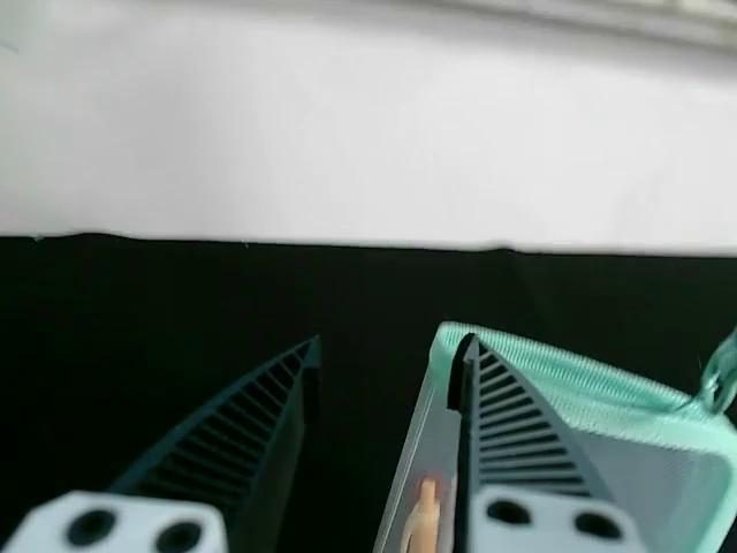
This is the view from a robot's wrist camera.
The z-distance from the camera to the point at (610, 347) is 0.482m.
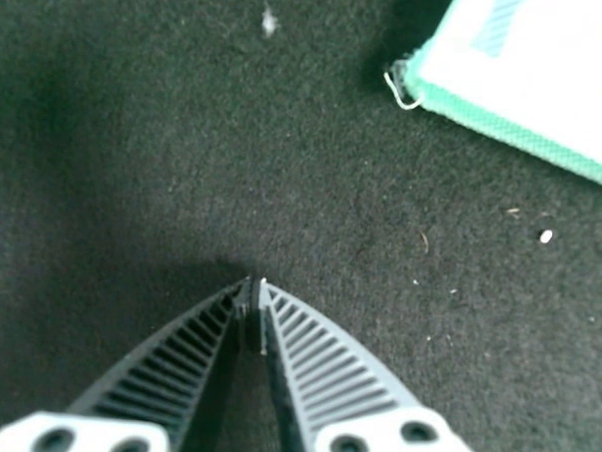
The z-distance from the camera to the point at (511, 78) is 0.129m.
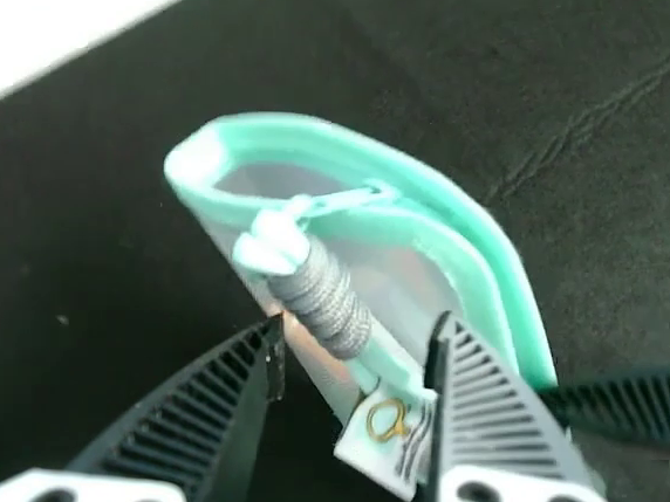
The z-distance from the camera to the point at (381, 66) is 0.385m.
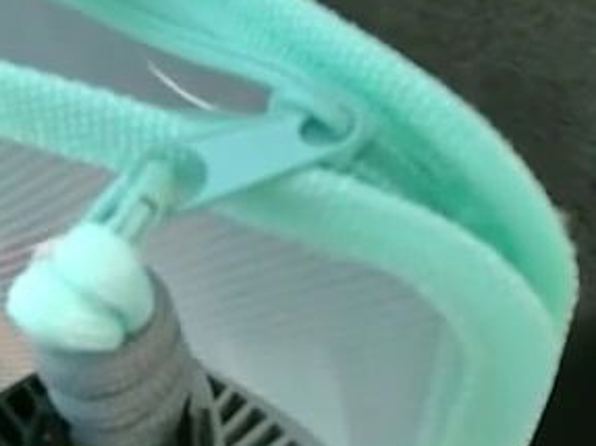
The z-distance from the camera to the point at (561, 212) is 0.275m.
